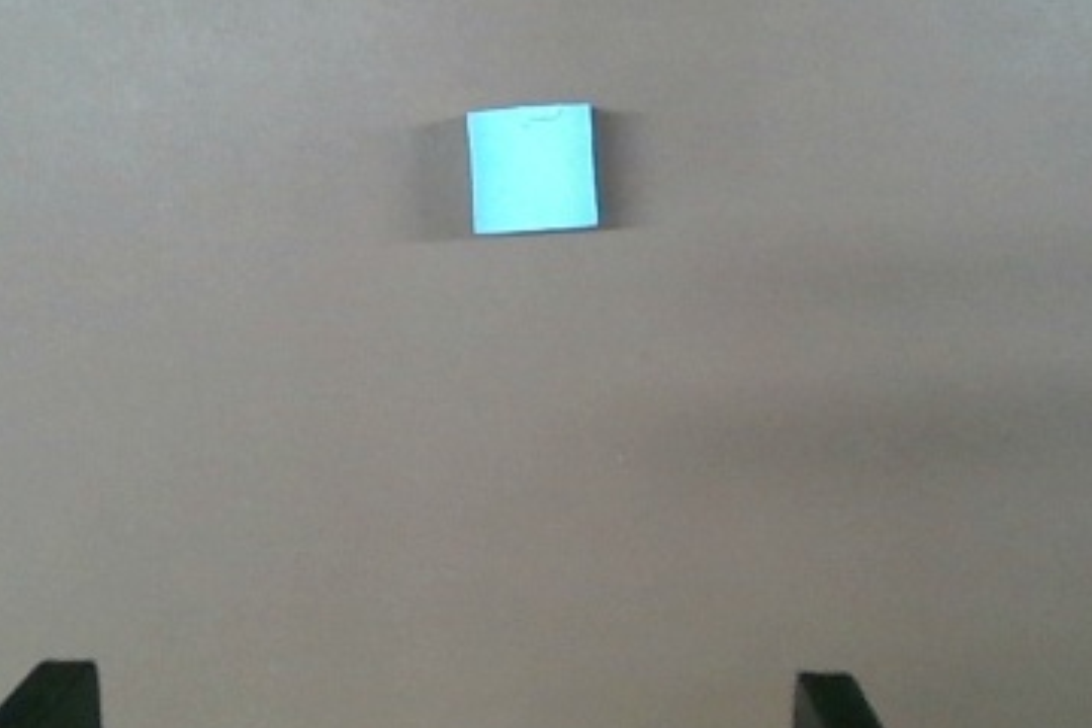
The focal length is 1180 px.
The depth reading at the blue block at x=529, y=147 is 57.9 cm.
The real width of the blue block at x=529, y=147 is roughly 6.0 cm.
